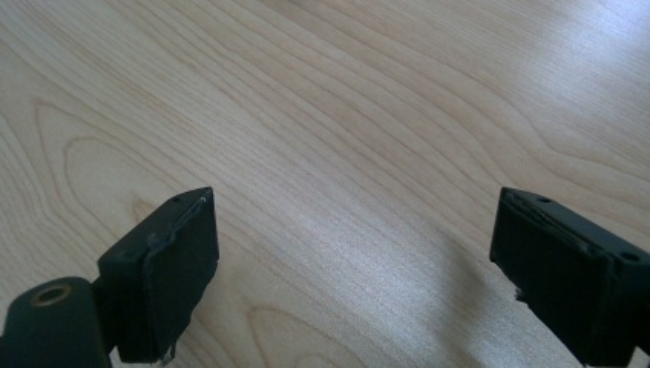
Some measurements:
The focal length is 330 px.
Q: From where this photo was taken, how far away is pixel column 111, row 108 in mm?
A: 140 millimeters
Q: I wonder if pixel column 196, row 94 is further away from the camera than pixel column 92, row 243. Reply YES or NO.
A: YES
Q: What's the depth of pixel column 448, row 115 in this frame in mm?
A: 140 millimeters
Q: Where along the depth axis is pixel column 292, row 160, counting from the camera in mm?
A: 128 millimeters
Q: Compute the depth of pixel column 20, row 88 in camera coordinates. (in mm)
A: 144 millimeters
